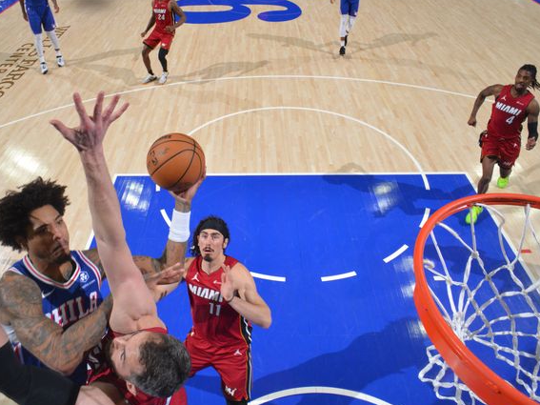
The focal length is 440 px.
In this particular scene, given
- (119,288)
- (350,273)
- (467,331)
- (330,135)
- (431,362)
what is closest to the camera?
(119,288)

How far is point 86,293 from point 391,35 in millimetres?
10268

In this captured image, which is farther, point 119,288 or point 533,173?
point 533,173

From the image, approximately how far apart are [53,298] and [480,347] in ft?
12.2

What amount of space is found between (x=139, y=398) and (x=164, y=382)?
1.02 ft

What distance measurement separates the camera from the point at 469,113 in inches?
313

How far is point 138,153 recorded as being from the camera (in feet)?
22.2

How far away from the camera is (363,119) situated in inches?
304

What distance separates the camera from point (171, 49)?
33.5ft

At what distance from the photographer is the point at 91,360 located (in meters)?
2.71

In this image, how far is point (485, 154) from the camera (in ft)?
18.5

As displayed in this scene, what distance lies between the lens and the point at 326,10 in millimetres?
12518

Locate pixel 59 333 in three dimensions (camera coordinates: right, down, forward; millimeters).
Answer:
(-1091, 676, 2211)

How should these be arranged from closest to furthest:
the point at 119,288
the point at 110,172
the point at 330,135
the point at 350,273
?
the point at 119,288 < the point at 350,273 < the point at 110,172 < the point at 330,135

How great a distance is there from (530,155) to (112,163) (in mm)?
6251

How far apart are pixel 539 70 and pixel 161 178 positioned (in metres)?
9.08

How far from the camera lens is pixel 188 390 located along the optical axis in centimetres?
377

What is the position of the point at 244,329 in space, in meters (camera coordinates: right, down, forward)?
(-0.19, 0.93, 3.24)

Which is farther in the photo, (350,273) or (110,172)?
(110,172)

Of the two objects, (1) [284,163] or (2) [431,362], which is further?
(1) [284,163]

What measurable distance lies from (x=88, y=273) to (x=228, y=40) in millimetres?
9089

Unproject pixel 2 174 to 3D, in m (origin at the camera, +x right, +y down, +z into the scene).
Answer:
(-3.88, -0.40, 6.18)

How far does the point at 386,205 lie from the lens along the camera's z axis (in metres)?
5.89
